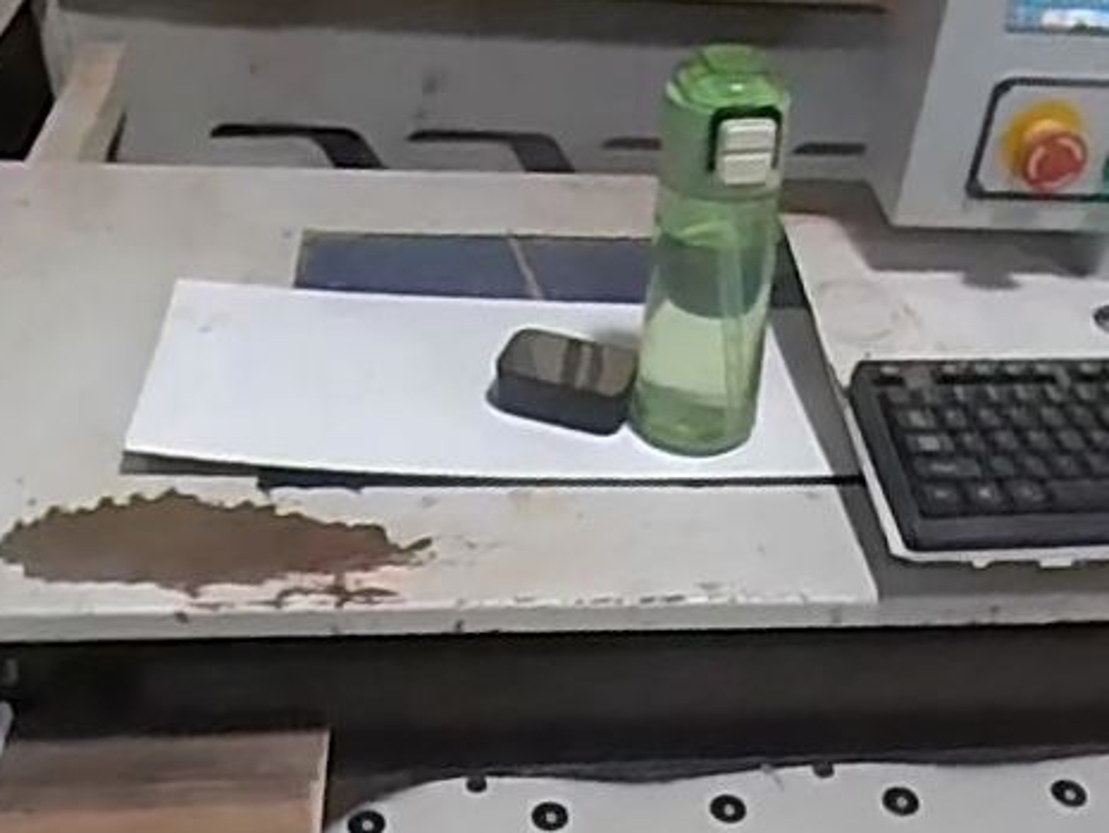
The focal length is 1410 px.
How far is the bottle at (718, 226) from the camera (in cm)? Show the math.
Opposite edges: (736, 44), (689, 457)
Physical size ≈ 23.1 cm
Size in pixels = √((736 - 689)² + (457 - 44)²) = 416 px
Depth = focal length × physical size / size in pixels = 1410 × 23.1 / 416 = 78.3 cm
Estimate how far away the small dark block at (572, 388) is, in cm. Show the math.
Opposite edges: (495, 366), (631, 392)
Physical size ≈ 8.4 cm
Size in pixels = √((631 - 495)² + (392 - 366)²) = 138 px
Depth = focal length × physical size / size in pixels = 1410 × 8.4 / 138 = 85.8 cm
